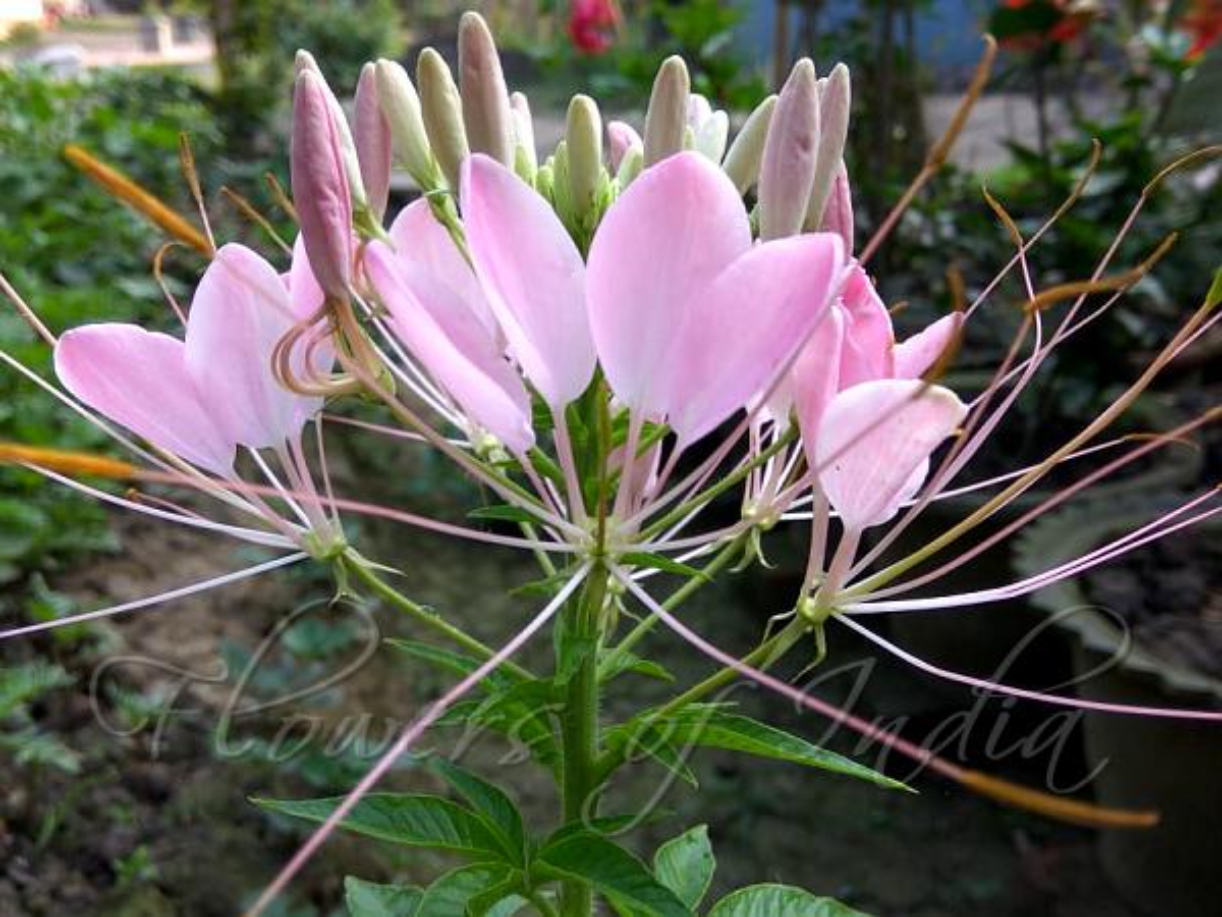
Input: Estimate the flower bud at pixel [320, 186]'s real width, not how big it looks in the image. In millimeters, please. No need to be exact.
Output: 5 millimeters
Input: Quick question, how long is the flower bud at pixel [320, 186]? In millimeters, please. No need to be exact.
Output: 23 millimeters
